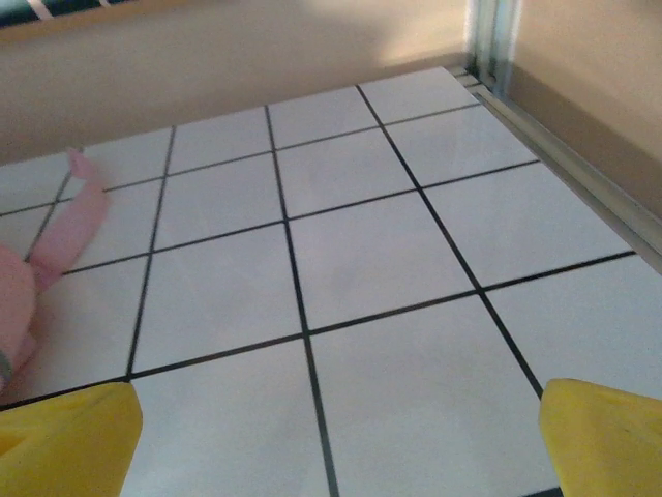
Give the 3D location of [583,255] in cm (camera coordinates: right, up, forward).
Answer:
(14.8, -0.1, 23.6)

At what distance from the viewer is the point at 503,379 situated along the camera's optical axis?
192mm

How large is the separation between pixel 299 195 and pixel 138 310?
0.14m

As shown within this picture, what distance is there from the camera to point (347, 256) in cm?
26.4

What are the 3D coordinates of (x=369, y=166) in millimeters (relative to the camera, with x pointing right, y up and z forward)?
(32, 70, 331)

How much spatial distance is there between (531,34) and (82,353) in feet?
1.55

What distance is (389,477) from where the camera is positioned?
0.555 feet

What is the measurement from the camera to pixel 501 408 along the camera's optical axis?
182mm

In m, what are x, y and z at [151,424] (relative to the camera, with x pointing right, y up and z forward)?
(-0.089, -0.085, 0.201)

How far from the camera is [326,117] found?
15.72 inches

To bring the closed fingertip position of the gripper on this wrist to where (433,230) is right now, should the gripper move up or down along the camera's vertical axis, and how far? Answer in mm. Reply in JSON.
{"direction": "up", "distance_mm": 49}

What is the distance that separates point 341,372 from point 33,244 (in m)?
0.28

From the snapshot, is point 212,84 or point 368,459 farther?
point 212,84

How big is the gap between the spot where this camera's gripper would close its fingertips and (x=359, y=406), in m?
0.11

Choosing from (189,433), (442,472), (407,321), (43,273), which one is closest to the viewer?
(442,472)

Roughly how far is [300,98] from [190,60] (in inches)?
4.69

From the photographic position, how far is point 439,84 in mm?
413

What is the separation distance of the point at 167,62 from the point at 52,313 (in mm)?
281

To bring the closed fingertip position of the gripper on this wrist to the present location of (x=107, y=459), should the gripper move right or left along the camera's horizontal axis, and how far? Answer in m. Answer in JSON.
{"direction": "left", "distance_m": 0.047}

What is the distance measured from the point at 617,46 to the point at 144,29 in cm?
41.5

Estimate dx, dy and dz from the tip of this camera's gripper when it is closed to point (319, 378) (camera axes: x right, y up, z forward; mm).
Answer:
(-8, -29, 113)

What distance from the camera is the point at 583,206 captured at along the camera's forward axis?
264 mm

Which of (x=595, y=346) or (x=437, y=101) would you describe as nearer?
(x=595, y=346)

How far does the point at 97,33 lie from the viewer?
0.39 meters

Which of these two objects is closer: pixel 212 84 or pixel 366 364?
pixel 366 364

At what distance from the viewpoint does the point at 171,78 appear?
1.406ft

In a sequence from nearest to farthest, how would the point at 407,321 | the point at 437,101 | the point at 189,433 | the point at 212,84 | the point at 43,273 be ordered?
the point at 189,433 < the point at 407,321 < the point at 43,273 < the point at 437,101 < the point at 212,84
